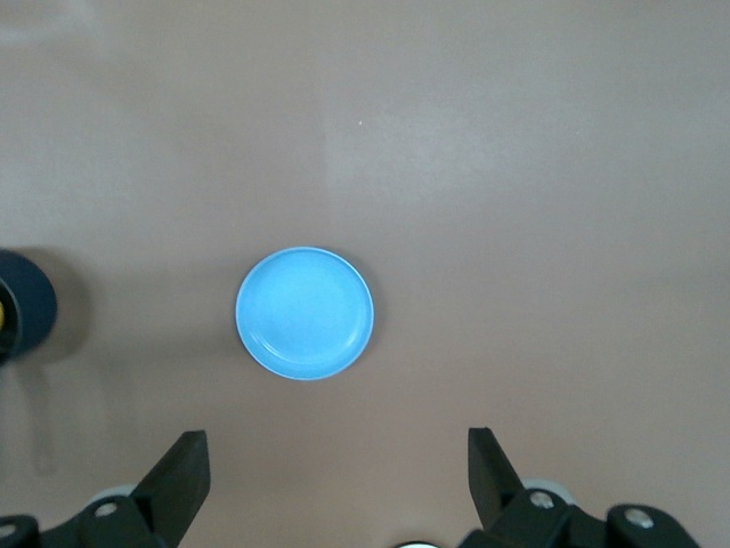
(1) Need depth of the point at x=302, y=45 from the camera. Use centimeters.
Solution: Approx. 60.0 cm.
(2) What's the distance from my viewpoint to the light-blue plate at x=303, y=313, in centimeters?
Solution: Approx. 65.8 cm.
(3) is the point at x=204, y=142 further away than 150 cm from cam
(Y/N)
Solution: N.
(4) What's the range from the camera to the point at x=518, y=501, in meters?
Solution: Approx. 0.106 m.
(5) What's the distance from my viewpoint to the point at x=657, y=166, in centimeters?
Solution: Approx. 65.0 cm.
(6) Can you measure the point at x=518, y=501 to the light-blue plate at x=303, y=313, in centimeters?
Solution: Approx. 56.8 cm.
